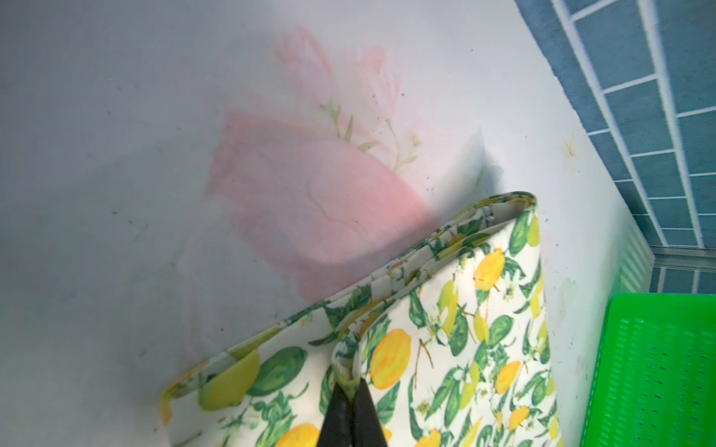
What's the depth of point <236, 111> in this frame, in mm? That's 88 mm.
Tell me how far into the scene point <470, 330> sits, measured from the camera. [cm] I'd say 14.1 cm.
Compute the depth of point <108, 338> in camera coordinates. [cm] Point <108, 338> sits about 7.5 cm away.
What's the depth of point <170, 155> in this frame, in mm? About 79 mm from the camera.
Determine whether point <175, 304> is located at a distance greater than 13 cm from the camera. Nope.
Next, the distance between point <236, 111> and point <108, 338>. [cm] Roughly 7.8 cm.
